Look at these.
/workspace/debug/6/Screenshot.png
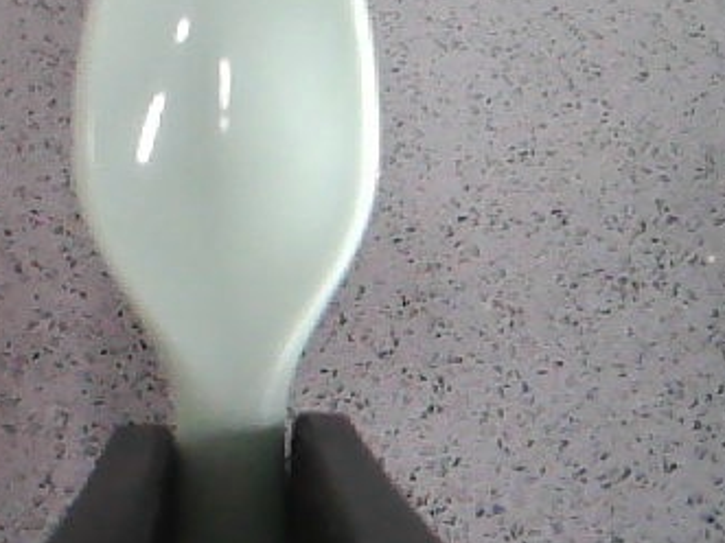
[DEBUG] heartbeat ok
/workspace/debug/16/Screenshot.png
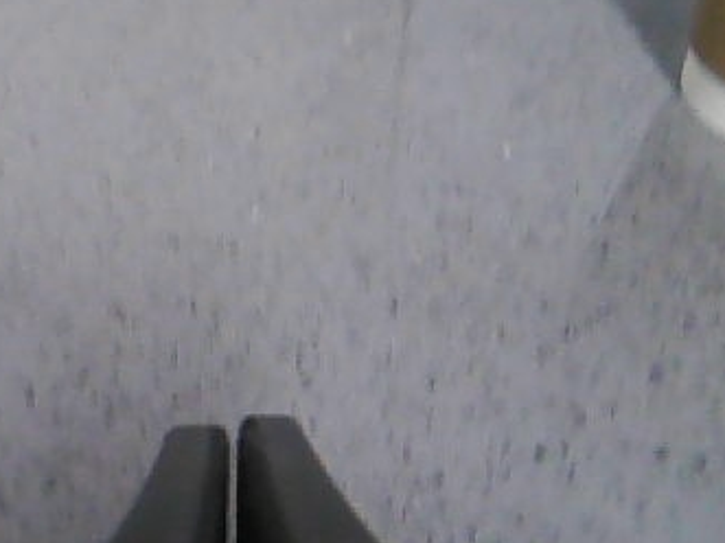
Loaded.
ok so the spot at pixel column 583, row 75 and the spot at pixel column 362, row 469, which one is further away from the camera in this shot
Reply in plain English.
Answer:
The spot at pixel column 583, row 75 is more distant.
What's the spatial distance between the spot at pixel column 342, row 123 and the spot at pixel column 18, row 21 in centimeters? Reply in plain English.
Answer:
Roughly 11.7 centimetres in a straight line.
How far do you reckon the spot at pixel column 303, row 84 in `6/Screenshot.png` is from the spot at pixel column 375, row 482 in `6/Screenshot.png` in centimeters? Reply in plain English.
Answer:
It comes to 4.6 centimetres.
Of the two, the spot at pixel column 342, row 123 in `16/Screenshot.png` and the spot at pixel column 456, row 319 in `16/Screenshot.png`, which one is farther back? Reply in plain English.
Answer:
The spot at pixel column 342, row 123 in `16/Screenshot.png` is farther.
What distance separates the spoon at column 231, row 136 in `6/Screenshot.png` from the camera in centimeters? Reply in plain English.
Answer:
It's roughly 11.9 centimetres from the lens.
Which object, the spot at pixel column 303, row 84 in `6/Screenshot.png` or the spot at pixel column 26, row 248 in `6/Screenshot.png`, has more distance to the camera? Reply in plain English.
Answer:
The spot at pixel column 26, row 248 in `6/Screenshot.png` is further away.
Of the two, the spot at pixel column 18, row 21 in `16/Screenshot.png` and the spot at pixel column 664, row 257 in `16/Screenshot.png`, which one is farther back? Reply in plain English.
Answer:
The spot at pixel column 18, row 21 in `16/Screenshot.png`.
